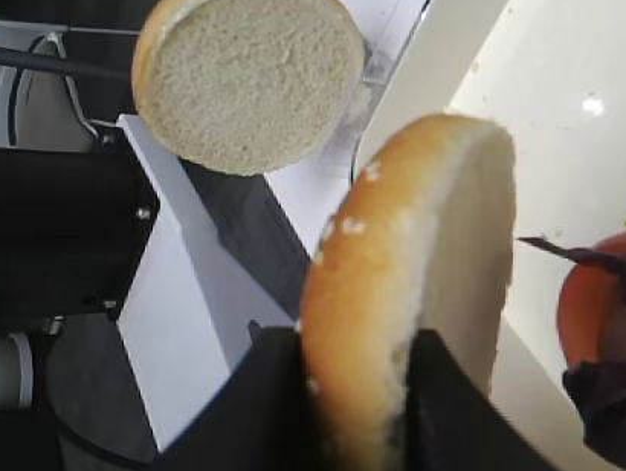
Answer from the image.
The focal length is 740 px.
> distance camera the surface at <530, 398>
8.9 inches
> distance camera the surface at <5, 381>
110.2 inches
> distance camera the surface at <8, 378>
110.7 inches
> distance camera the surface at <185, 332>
17.2 inches
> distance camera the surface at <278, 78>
11.4 inches
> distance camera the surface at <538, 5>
9.2 inches
